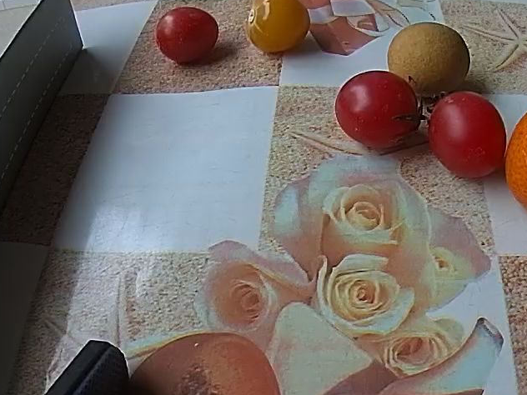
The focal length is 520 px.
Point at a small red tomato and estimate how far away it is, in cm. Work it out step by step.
Location: (467, 132)
Endpoints: (467, 92), (467, 177)
Apparent size = 177 - 92 = 85 px
Actual size ≈ 2.5 cm
Depth = focal length × actual size / apparent size = 520 × 2.5 / 85 = 15.3 cm
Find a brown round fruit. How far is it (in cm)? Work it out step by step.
Location: (425, 52)
Endpoints: (399, 31), (461, 82)
Apparent size = √((461 - 399)² + (82 - 31)²) = 80 px
Actual size ≈ 2.7 cm
Depth = focal length × actual size / apparent size = 520 × 2.7 / 80 = 17.6 cm
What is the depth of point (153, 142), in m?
0.162
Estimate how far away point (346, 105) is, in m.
0.149
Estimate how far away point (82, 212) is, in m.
0.144
